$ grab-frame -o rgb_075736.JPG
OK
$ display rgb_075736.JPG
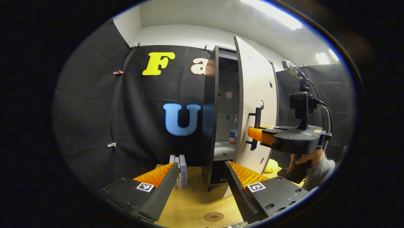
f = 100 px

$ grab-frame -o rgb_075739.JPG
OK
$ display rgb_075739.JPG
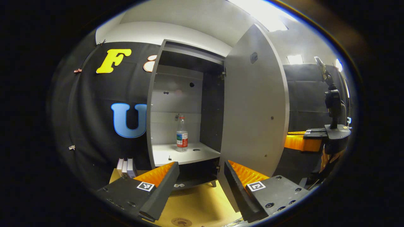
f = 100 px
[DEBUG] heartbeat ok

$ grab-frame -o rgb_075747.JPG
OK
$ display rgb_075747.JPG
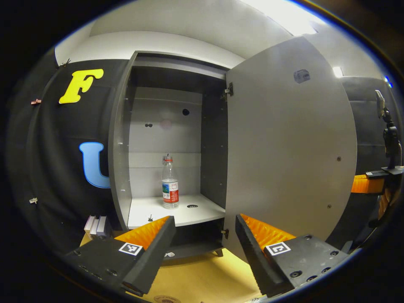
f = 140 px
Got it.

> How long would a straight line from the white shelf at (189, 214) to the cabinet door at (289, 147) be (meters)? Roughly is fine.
0.40 metres.
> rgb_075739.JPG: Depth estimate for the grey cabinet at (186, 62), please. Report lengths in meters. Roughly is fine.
0.54 metres.
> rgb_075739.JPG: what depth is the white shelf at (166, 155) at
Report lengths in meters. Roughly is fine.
0.46 metres.
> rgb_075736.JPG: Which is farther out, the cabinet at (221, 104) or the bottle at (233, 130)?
The cabinet.
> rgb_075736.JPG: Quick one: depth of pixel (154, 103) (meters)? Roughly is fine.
0.77 metres.
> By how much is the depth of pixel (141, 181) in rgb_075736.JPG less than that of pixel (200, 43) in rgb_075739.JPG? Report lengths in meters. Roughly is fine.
0.94 metres.
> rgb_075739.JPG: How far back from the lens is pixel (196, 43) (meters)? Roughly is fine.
1.00 metres.
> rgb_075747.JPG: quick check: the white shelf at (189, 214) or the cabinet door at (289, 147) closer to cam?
The cabinet door.
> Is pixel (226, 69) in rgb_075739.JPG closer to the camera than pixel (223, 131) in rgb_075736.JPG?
Yep.
